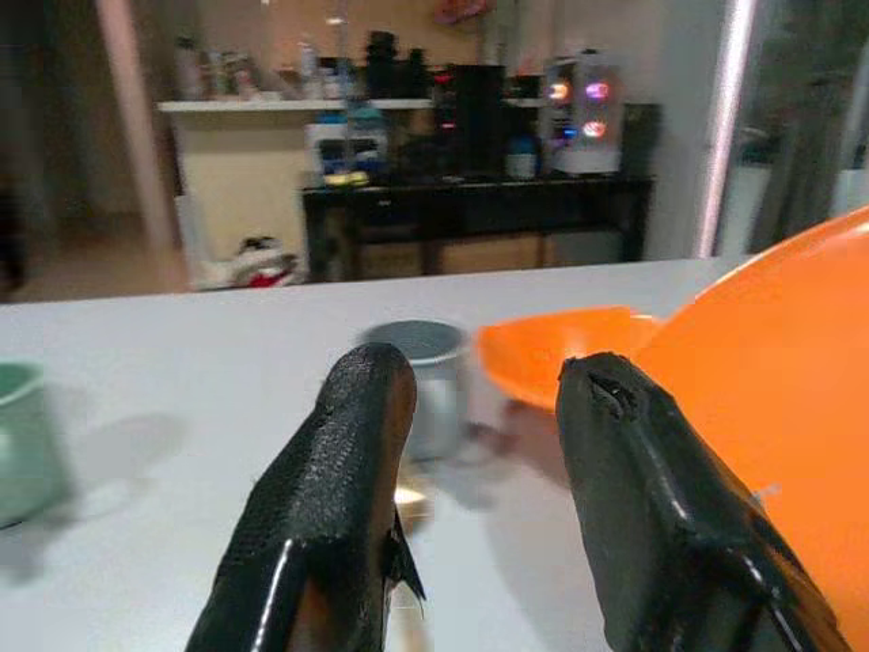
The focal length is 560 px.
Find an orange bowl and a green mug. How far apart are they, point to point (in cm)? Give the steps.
Orange bowl: pixel (523, 352), depth ≈ 48.4 cm
Green mug: pixel (34, 482), depth ≈ 33.7 cm
Gap in the image plane ≈ 32.9 cm
Depth gap = 48.4 - 33.7 = 14.7 cm
Distance = sqrt(gap in the image plane^2 + depth gap^2) = sqrt(32.9^2 + 14.7^2) = 36.0 cm
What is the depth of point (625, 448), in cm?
7.0
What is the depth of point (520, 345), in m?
0.486
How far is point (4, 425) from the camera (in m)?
0.315
